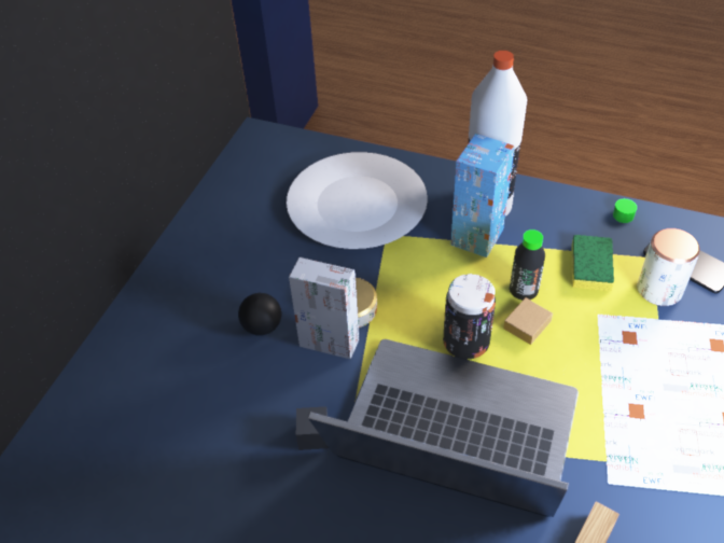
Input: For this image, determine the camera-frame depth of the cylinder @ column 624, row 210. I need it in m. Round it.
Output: 1.4
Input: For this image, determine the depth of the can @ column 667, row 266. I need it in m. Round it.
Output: 1.2
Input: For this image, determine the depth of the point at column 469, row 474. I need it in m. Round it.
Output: 1.0
